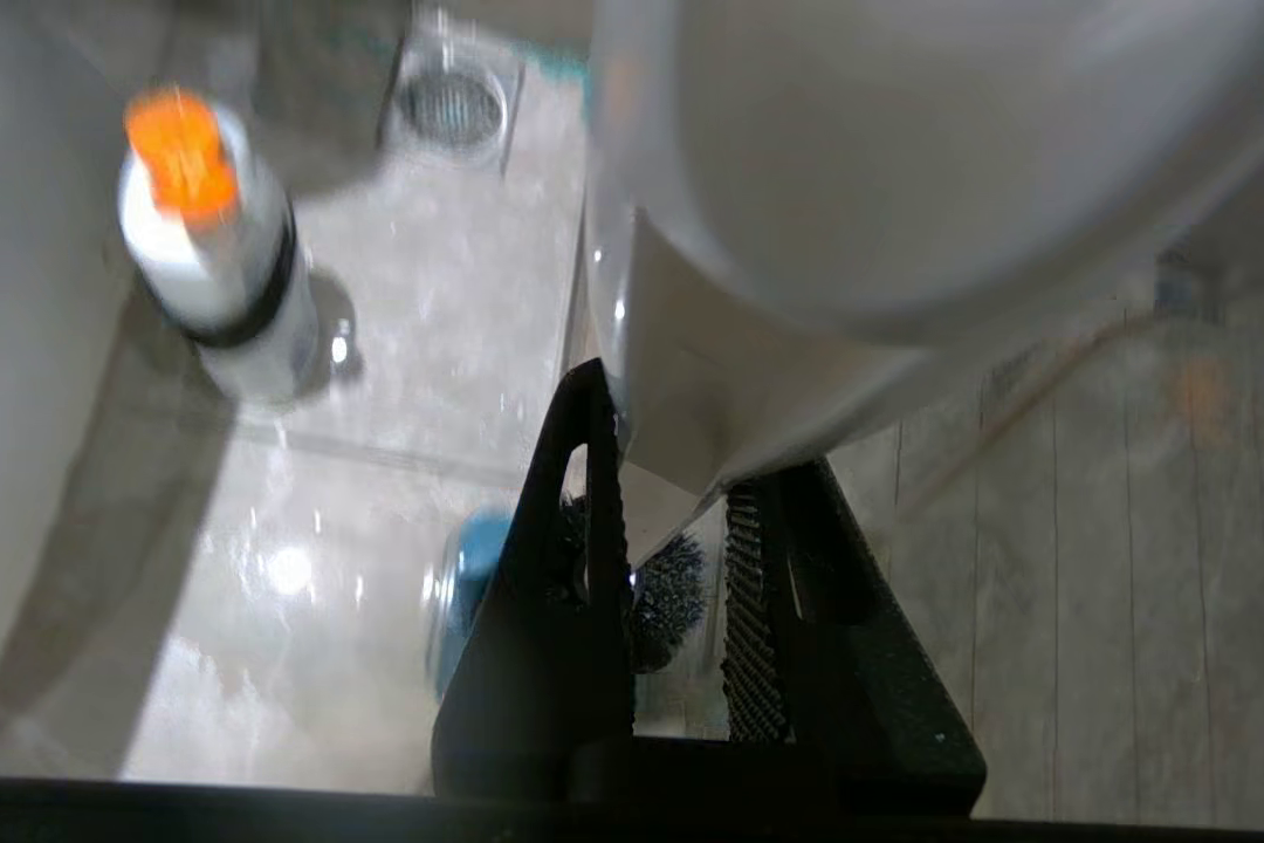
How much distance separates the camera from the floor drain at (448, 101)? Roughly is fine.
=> 61 centimetres.
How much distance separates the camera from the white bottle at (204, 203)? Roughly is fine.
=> 27 centimetres.
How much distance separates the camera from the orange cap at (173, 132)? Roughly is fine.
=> 28 centimetres.
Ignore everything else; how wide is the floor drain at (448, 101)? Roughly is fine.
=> 8 centimetres.
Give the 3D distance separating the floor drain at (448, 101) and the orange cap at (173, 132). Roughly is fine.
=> 37 centimetres.
